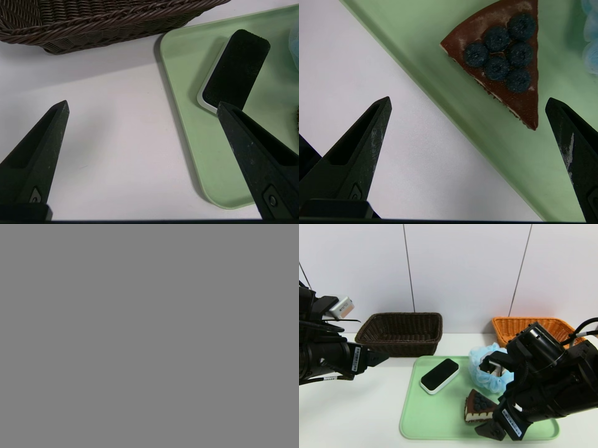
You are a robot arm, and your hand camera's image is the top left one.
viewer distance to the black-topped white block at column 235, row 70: 27.7 centimetres
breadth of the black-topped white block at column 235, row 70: 6.0 centimetres
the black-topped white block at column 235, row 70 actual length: 13.1 centimetres
